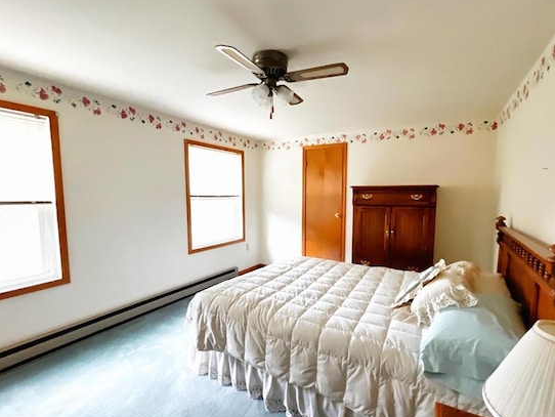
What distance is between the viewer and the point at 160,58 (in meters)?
1.91

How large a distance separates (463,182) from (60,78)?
4.15m

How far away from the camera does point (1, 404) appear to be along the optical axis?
1.81 m

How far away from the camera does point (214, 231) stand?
4.03 m

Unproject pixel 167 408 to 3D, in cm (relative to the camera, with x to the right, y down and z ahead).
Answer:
(-70, 129, 173)

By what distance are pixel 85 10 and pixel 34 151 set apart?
4.78 ft

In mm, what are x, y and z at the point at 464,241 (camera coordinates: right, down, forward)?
(2323, 409, 3155)

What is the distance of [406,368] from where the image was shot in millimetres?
1212

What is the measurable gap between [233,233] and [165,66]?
2.75 meters

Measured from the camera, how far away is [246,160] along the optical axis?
4430mm

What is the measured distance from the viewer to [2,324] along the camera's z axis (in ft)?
7.09

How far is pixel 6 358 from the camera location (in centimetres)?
214

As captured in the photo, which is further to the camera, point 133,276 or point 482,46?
point 133,276

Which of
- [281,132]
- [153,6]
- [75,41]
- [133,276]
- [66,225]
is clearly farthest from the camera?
[281,132]

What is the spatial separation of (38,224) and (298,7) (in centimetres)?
258

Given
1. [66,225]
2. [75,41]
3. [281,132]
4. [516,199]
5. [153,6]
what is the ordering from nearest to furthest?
1. [153,6]
2. [75,41]
3. [516,199]
4. [66,225]
5. [281,132]

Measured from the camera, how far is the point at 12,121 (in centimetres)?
223

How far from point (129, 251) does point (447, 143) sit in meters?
3.88

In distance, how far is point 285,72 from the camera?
182 centimetres

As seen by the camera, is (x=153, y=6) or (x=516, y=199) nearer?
(x=153, y=6)

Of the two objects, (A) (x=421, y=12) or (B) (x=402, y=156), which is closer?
(A) (x=421, y=12)

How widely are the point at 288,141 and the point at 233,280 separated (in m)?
2.75

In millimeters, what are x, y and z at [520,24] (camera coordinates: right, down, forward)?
(1293, -975, 1370)
